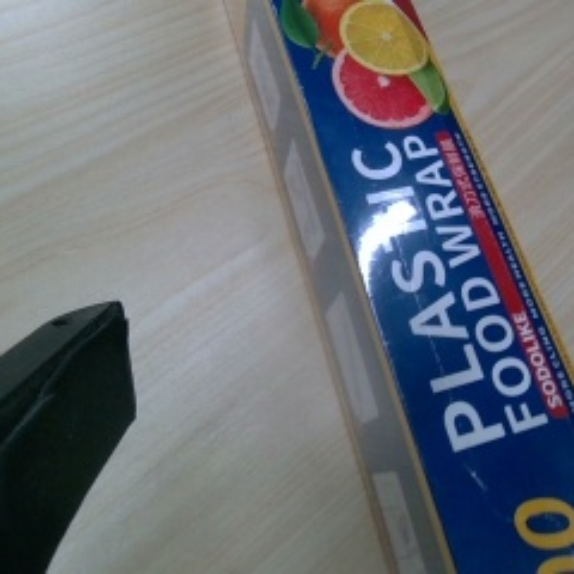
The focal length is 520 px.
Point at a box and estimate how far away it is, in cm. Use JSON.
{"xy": [501, 496], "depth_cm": 11.6}
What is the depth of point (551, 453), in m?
0.12
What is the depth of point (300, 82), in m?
0.15
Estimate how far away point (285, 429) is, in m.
0.17
